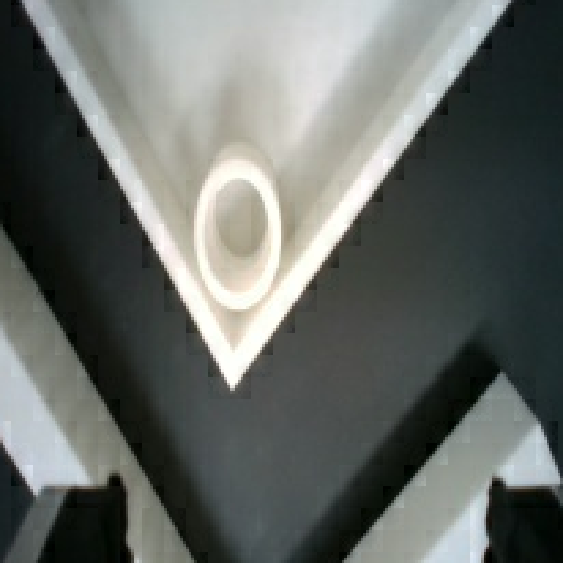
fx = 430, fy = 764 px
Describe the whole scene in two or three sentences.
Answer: A pale, straight-edged container points its corner down toward the middle of the view, with a hollow cylindrical piece standing inside near that corner. Around it is a dark, flat surface, with more pale, straight-edged shapes at the lower left and lower right. Dark gripper tips show at the bottom corners.
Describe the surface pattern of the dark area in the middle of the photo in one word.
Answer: Plain
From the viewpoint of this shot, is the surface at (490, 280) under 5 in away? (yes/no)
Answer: No
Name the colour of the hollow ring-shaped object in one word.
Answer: White
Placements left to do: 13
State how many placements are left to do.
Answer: There are 13 placements left to do.
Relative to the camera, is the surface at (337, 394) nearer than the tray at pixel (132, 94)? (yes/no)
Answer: No
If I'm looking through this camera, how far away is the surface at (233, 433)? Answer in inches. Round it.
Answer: It's about 8 in away.
